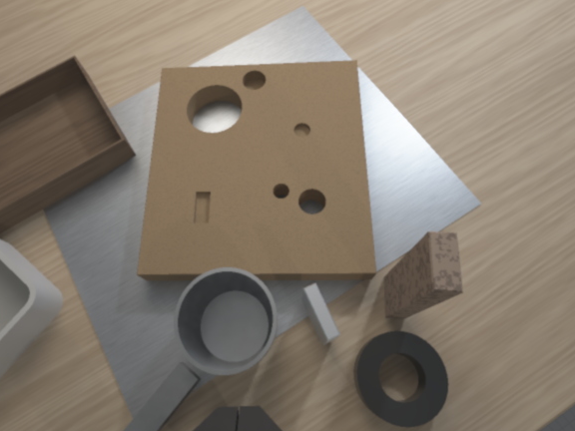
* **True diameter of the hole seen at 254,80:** 2.2 cm
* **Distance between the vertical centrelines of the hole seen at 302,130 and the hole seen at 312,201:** 6.7 cm
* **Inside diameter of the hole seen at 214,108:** 5.1 cm
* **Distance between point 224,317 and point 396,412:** 13.9 cm
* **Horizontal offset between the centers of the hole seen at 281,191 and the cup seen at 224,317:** 11.1 cm
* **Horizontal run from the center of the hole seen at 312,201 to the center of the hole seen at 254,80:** 13.1 cm
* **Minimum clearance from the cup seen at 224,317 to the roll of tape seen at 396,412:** 6.2 cm
